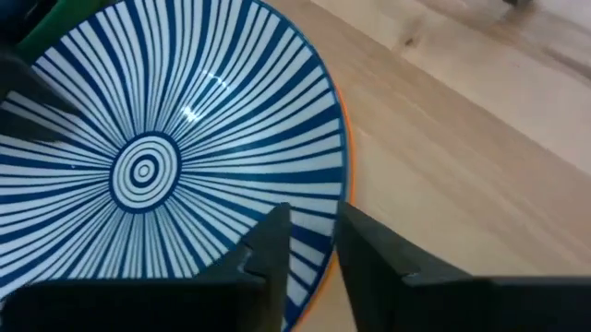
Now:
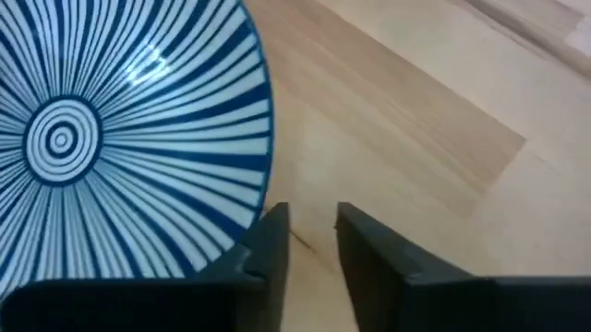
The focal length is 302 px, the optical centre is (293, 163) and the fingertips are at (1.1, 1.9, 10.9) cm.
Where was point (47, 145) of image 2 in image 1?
[131, 176]
